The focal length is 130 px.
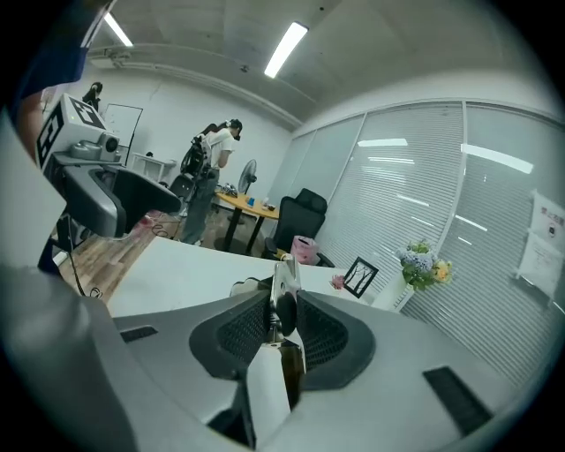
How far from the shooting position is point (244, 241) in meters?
2.241

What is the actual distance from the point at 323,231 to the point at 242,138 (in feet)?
9.791

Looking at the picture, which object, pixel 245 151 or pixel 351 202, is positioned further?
pixel 245 151

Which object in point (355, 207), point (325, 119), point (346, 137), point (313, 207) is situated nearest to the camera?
point (355, 207)

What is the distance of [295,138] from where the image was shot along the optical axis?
9.467 ft

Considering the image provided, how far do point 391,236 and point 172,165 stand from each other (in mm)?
3872

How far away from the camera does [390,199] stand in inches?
33.67

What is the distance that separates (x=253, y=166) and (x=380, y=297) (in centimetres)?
286.9

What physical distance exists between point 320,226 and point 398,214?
757mm

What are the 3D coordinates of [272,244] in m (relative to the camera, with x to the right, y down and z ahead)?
(-0.085, 0.138, 1.008)

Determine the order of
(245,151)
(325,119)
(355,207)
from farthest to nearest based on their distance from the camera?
(245,151) → (325,119) → (355,207)

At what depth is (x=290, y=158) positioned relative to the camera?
281.0 centimetres

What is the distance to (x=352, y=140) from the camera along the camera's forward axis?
132.2 centimetres

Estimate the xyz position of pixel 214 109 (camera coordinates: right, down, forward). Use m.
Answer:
(-1.661, -2.860, 2.402)

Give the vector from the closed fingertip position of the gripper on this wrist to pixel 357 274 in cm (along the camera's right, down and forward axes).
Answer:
(34.1, 15.9, 43.1)

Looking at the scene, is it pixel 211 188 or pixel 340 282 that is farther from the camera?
pixel 211 188

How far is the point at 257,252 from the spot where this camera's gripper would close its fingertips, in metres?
2.054

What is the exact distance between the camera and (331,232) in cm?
130.6

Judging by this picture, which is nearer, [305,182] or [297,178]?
[305,182]

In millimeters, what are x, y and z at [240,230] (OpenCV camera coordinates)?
(-860, 80, 2603)

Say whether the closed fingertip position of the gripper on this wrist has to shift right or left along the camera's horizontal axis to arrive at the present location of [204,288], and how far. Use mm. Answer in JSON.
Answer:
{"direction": "left", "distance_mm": 178}

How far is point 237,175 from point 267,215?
2.242 metres

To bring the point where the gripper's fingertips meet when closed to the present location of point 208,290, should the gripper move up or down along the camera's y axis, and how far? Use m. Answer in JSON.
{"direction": "down", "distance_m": 0.095}

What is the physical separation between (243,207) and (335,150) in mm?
1377

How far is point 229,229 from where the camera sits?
1.719 meters

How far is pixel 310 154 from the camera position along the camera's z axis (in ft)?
6.856

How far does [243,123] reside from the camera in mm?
2711
